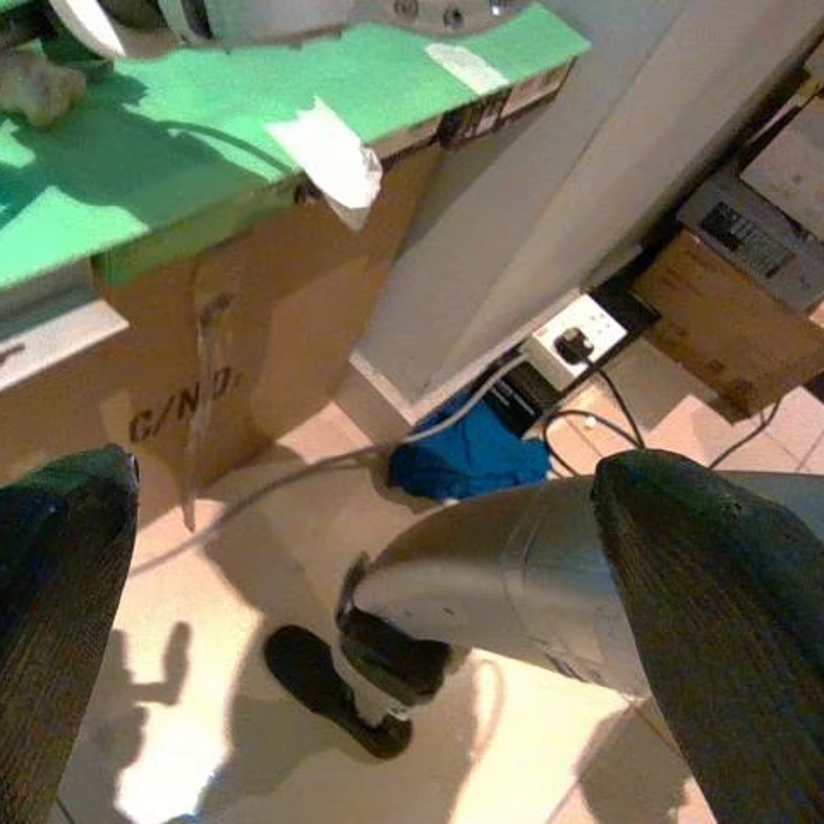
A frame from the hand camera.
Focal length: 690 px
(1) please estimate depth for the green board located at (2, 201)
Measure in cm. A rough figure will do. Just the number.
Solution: 28
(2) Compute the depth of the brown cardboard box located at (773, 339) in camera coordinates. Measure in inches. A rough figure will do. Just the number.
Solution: 41
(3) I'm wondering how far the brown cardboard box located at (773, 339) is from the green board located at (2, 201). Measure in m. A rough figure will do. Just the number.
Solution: 1.12
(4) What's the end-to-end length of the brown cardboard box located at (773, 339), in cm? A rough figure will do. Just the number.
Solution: 29
